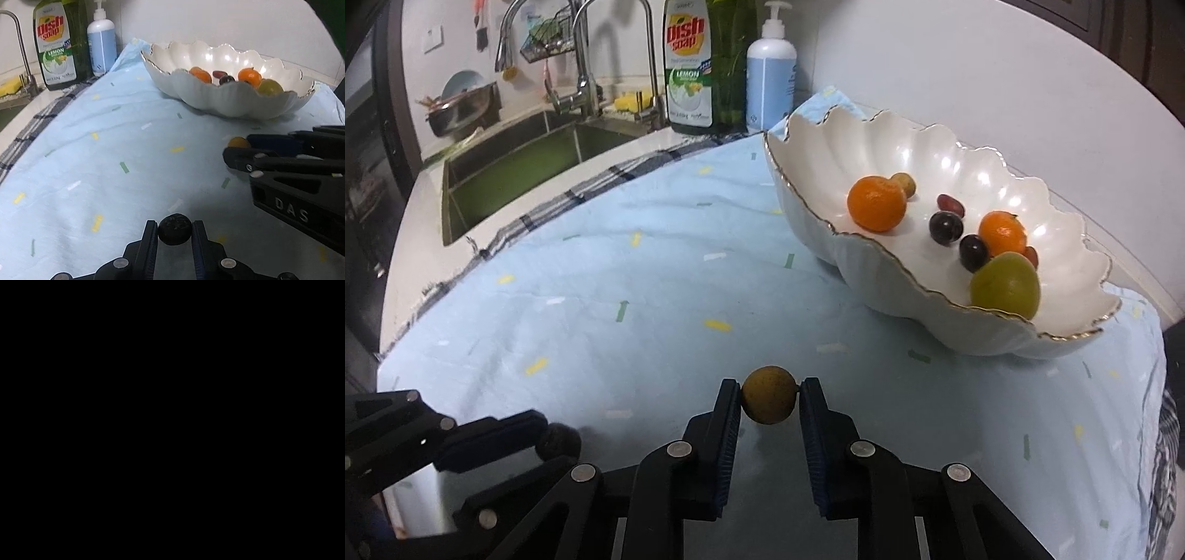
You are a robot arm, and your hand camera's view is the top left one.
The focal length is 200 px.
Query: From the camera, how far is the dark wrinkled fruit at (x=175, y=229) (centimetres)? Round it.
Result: Estimated at 11cm.
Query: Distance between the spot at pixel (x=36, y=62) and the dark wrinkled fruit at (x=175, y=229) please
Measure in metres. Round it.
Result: The distance is about 0.59m.
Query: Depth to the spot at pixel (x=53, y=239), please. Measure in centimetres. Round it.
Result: It's 12cm away.
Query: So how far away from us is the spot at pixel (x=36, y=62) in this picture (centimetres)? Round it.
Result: Estimated at 44cm.
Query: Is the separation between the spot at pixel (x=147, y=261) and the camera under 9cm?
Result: Yep
